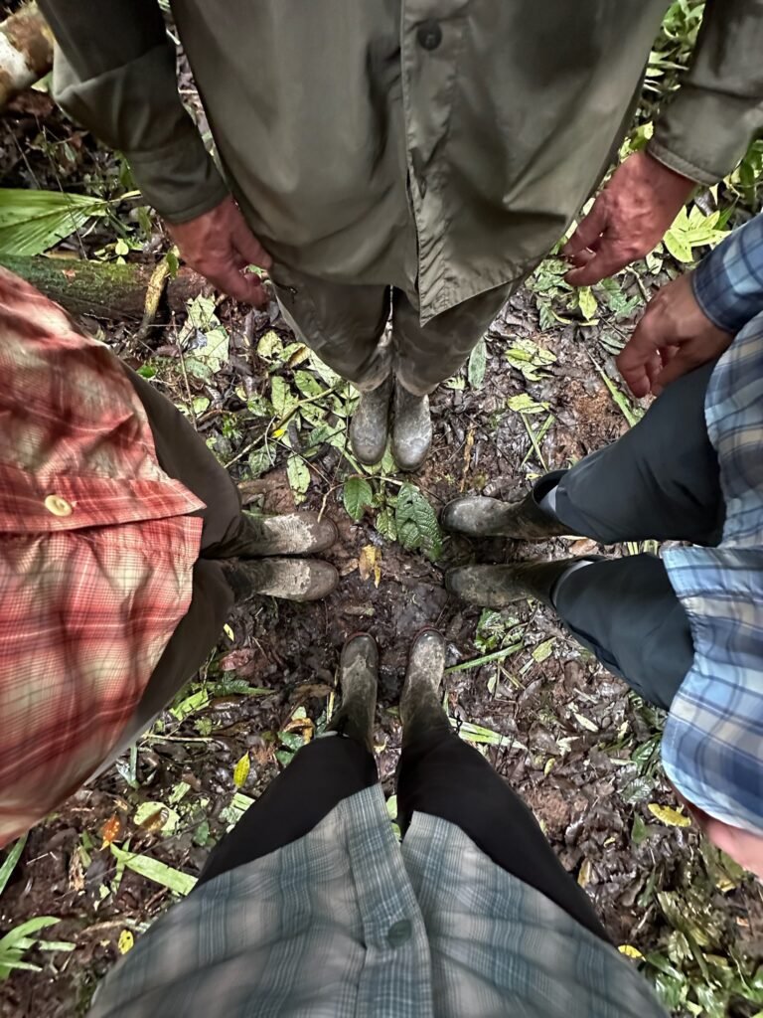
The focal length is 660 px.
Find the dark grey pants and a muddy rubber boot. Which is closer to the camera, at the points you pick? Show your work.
Dark grey pants: at (642, 509), depth ≈ 87.2 cm
Muddy rubber boot: at (511, 582), depth ≈ 119.4 cm
Comparison: 87.2 < 119.4
Closer to the camera: dark grey pants
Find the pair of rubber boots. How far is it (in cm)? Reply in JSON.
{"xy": [514, 528], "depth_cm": 122.4}
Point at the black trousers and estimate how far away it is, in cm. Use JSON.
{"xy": [419, 789], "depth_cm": 88.5}
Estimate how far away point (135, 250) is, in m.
1.408
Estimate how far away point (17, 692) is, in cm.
56.6
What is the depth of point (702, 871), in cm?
120.1
